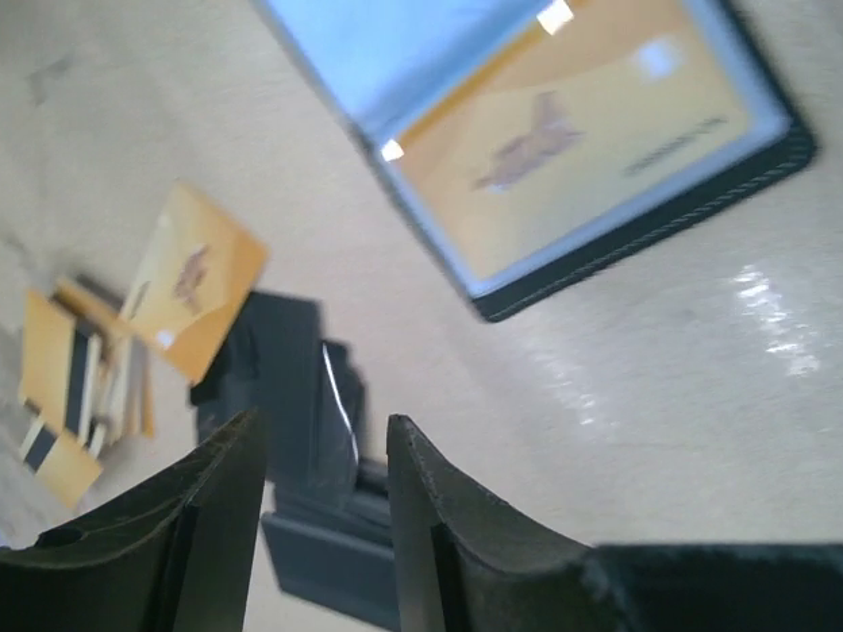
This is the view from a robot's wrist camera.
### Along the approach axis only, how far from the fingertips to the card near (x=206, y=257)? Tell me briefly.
The approach-axis offset between the TCP and the card near (x=206, y=257) is 11.4 cm.

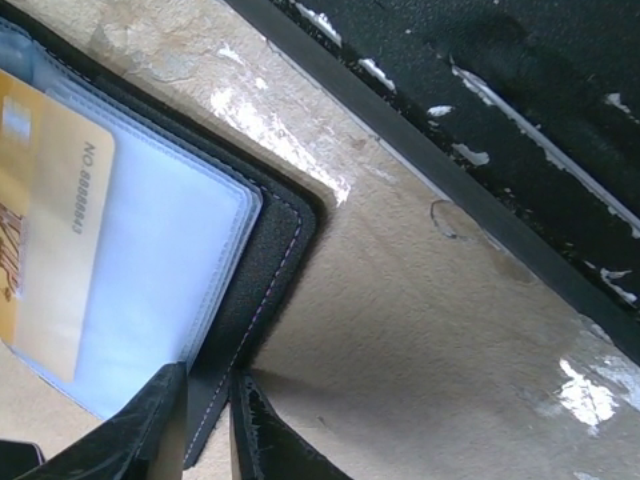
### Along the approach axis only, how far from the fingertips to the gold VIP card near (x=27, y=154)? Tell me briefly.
The approach-axis offset between the TCP and the gold VIP card near (x=27, y=154) is 3.5 cm.

